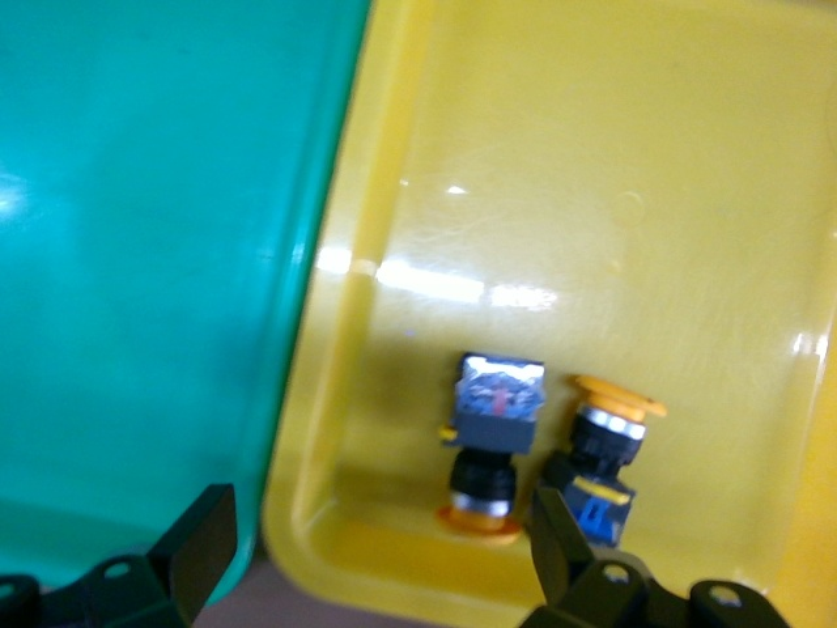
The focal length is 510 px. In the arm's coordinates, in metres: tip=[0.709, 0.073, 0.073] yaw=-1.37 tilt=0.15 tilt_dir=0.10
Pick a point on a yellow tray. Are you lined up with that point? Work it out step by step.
Yellow tray: pixel (585, 186)
Where the gripper would land: (395, 448)
Offset right in the picture ≈ 0.092 m
Offset up in the picture ≈ 0.121 m
Picture right, in the arm's axes = (cos(yaw), sin(yaw)) = (cos(-1.37), sin(-1.37)) = (0.199, -0.980)
Picture up, in the arm's axes = (-sin(yaw), cos(yaw)) = (0.980, 0.199)
Move = offset right · picture right + offset up · picture up = 0.092 · (0.199, -0.980) + 0.121 · (0.980, 0.199) = (0.137, -0.066) m
New position = tip + move = (0.709, 0.073) + (0.137, -0.066) = (0.846, 0.007) m
Length of the move = √(0.137² + (-0.066)²) = 0.152 m
Lined up (within 0.02 m)? 0.152 ≥ 0.02, so no
